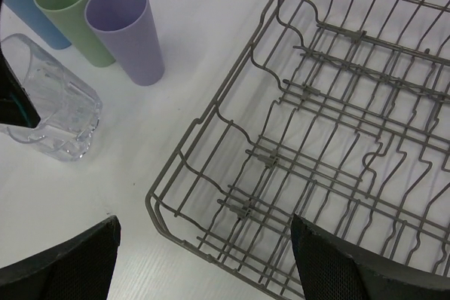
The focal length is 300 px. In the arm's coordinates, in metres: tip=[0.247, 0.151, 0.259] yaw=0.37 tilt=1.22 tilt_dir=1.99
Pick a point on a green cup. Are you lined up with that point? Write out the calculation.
Green cup: pixel (65, 14)
Spot straight below the gripper: (230, 263)
Offset right in the image ≈ -0.205 m
Offset up in the image ≈ 0.320 m
Image right, in the arm's axes = (cos(yaw), sin(yaw)) = (cos(0.37), sin(0.37)) = (0.932, 0.362)
Image up, in the arm's axes = (-sin(yaw), cos(yaw)) = (-0.362, 0.932)
Move = offset right · image right + offset up · image up = -0.205 · (0.932, 0.362) + 0.320 · (-0.362, 0.932) = (-0.307, 0.224) m
Target = tip + move = (0.247, 0.151) + (-0.307, 0.224) = (-0.060, 0.375) m
Distance to move = √((-0.307)² + 0.224²) = 0.380 m
Lined up (within 0.02 m)? 0.380 ≥ 0.02, so no
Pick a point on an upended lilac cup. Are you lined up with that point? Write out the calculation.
Upended lilac cup: pixel (144, 60)
Spot straight below the gripper: (230, 263)
Offset right in the image ≈ -0.113 m
Offset up in the image ≈ 0.285 m
Image right, in the arm's axes = (cos(yaw), sin(yaw)) = (cos(0.37), sin(0.37)) = (0.932, 0.362)
Image up, in the arm's axes = (-sin(yaw), cos(yaw)) = (-0.362, 0.932)
Move = offset right · image right + offset up · image up = -0.113 · (0.932, 0.362) + 0.285 · (-0.362, 0.932) = (-0.208, 0.225) m
Target = tip + move = (0.247, 0.151) + (-0.208, 0.225) = (0.039, 0.376) m
Distance to move = √((-0.208)² + 0.225²) = 0.306 m
Lined up (within 0.02 m)? 0.306 ≥ 0.02, so no
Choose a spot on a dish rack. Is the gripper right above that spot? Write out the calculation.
Dish rack: pixel (323, 127)
Spot straight below the gripper: (230, 263)
Offset right in the image ≈ 0.140 m
Offset up in the image ≈ 0.186 m
Image right, in the arm's axes = (cos(yaw), sin(yaw)) = (cos(0.37), sin(0.37)) = (0.932, 0.362)
Image up, in the arm's axes = (-sin(yaw), cos(yaw)) = (-0.362, 0.932)
Move = offset right · image right + offset up · image up = 0.140 · (0.932, 0.362) + 0.186 · (-0.362, 0.932) = (0.063, 0.224) m
Target = tip + move = (0.247, 0.151) + (0.063, 0.224) = (0.310, 0.375) m
Distance to move = √(0.063² + 0.224²) = 0.233 m
Lined up (within 0.02 m)? 0.233 ≥ 0.02, so no
